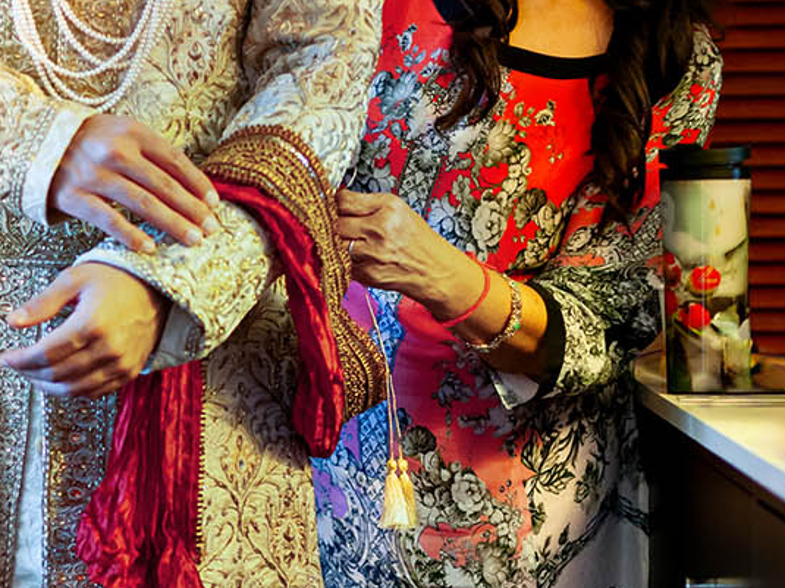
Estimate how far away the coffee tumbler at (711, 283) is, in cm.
193.7
